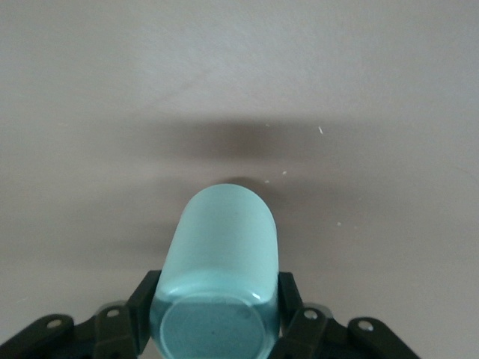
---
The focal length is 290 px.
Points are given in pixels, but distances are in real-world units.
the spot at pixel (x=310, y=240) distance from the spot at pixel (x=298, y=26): 6.4 inches.
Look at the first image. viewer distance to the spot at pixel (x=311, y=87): 8.2 inches.
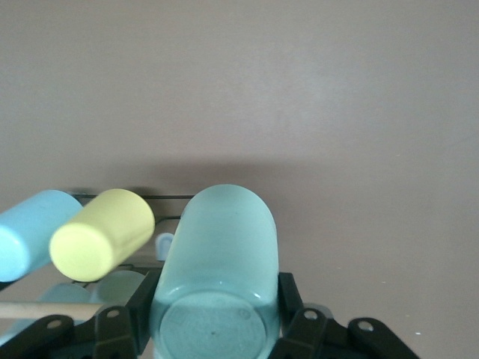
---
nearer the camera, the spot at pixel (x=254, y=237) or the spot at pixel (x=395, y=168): The spot at pixel (x=254, y=237).
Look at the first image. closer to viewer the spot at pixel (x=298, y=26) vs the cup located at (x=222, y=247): The cup located at (x=222, y=247).
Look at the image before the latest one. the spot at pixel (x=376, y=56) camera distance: 7.9 inches.
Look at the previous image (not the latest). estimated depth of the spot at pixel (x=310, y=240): 9.5 inches.
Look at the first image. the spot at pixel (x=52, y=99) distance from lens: 8.4 inches.
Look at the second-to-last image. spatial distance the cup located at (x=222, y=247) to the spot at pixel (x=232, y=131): 4.2 inches.
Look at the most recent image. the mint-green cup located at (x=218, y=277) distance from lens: 4.8 inches.
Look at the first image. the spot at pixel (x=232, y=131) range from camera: 8.6 inches.
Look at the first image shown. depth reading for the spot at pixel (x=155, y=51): 8.0 inches.
